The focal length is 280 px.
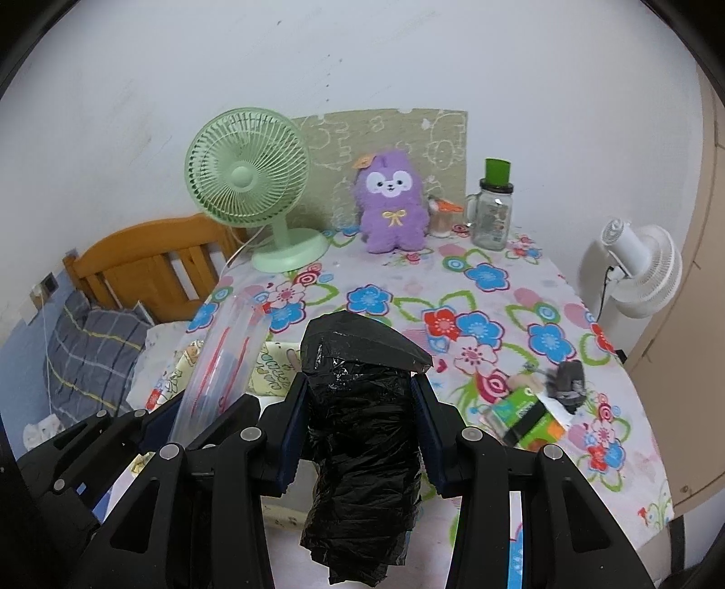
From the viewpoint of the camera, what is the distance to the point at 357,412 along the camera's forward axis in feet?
0.324

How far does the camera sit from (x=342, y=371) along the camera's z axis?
0.335 ft

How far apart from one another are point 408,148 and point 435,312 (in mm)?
389

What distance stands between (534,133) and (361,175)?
1.459ft

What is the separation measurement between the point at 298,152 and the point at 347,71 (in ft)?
0.868

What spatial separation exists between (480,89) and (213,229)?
2.398ft

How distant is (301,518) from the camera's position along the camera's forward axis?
0.132 m

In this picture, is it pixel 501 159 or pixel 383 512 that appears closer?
pixel 383 512

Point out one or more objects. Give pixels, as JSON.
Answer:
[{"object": "white fan", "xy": [644, 267]}]

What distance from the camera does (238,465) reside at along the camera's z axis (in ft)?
0.205

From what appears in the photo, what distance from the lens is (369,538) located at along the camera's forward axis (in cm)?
7.4

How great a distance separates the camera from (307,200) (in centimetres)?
63.0

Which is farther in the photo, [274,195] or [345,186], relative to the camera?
[345,186]

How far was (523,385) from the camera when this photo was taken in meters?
0.264

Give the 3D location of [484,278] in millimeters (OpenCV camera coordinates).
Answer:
(221, -56, 460)

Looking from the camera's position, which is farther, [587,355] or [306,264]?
[306,264]

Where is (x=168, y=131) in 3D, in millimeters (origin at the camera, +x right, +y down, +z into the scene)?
(-493, -460, 477)

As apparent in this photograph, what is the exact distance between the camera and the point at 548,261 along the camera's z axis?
1.611ft
